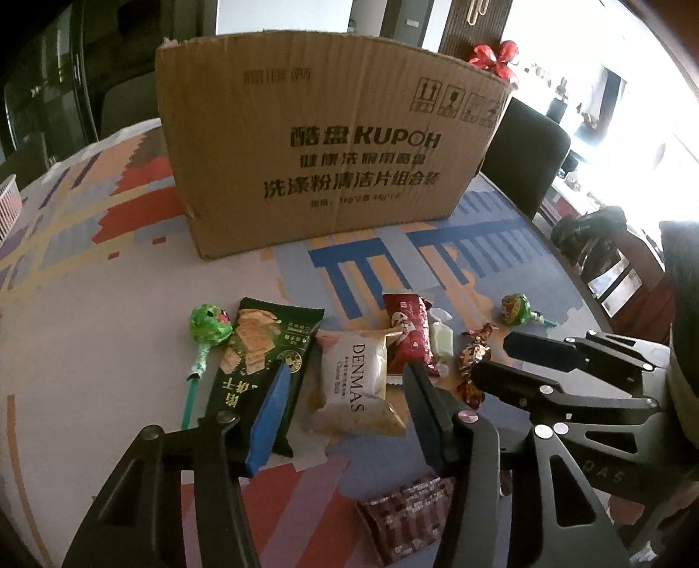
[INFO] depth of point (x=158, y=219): 19.6 centimeters.
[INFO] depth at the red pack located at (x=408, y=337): 14.6 centimeters.
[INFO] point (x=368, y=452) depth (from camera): 12.5 centimeters.
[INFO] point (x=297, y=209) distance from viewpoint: 16.9 centimeters.
